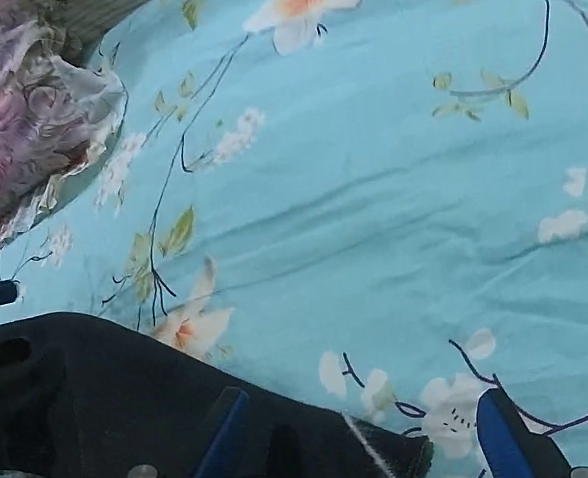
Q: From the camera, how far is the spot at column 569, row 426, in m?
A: Roughly 0.094 metres
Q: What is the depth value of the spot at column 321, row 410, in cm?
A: Roughly 13.4 centimetres
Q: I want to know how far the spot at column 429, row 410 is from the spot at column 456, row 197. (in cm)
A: Roughly 7.8 centimetres
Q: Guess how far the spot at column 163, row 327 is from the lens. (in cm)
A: Roughly 20.4 centimetres
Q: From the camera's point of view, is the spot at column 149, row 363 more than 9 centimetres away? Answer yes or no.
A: Yes
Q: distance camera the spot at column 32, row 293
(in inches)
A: Roughly 13.1 inches
